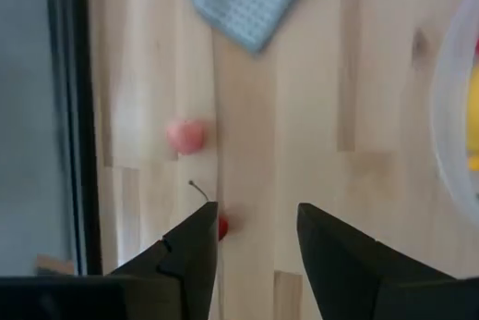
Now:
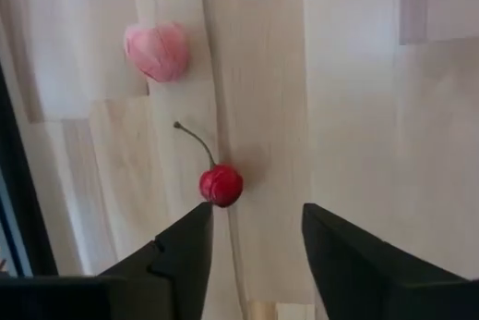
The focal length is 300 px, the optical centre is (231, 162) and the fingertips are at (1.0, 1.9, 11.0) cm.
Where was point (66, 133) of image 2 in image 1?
[124, 176]
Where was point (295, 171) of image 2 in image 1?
[265, 225]
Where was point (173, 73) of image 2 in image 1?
[191, 150]
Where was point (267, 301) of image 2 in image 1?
out of view
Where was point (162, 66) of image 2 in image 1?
[184, 147]
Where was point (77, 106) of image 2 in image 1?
[133, 162]
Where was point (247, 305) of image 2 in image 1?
out of view
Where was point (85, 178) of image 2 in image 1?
[130, 208]
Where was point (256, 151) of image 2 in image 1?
[240, 208]
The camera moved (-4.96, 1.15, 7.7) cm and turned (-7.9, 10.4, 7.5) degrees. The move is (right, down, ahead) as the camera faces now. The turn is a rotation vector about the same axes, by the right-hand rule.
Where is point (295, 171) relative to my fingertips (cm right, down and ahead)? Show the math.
Match in image 1: (265, 225)
Lens distortion: small
Without the rotation = (265, 225) rotated by (7.9, -10.4, -7.5) degrees = (215, 181)
Parallax in x = 215 - 295 = -80 px
Pixels from centre = 215 - 231 = -16 px
Depth = (focal length * move right - pixels from centre * move ahead) / parallax = (300 * (-4.96) - (-16) * 7.7) / (-80) = (-1488 - (-123.2)) / (-80) = -1364.8 / (-80) = 17.1 cm
Right of the camera = (x - centre x) * depth / focal length = (295 - 231) * 17.1 / 300 = 3.6 cm
Down from the camera = (y - centre y) * depth / focal length = (171 - 162) * 17.1 / 300 = 0.5 cm
From the fingertips = (right, down, depth) - fingertips = (3.6, 0.5, 17.1) - (1.0, 1.9, 11.0) = (2.6, -1.4, 6.1) cm
Would the fingertips close on that exact spot? no
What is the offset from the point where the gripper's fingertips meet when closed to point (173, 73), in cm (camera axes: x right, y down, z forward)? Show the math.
Match in image 1: (191, 150)
Lens distortion: small
Without the rotation = (191, 150) rotated by (7.9, -10.4, -7.5) degrees = (128, 116)
Parallax in x = 128 - 173 = -45 px
Pixels from centre = 128 - 231 = -103 px
Depth = (focal length * move right - pixels from centre * move ahead) / parallax = (300 * (-4.96) - (-103) * 7.7) / (-45) = (-1488 - (-793.1)) / (-45) = -694.9 / (-45) = 15.4 cm
Right of the camera = (x - centre x) * depth / focal length = (173 - 231) * 15.4 / 300 = -3.0 cm
Down from the camera = (y - centre y) * depth / focal length = (73 - 162) * 15.4 / 300 = -4.6 cm
From the fingertips = (right, down, depth) - fingertips = (-3.0, -4.6, 15.4) - (1.0, 1.9, 11.0) = (-4.0, -6.5, 4.4) cm
Would the fingertips close on that exact spot? no
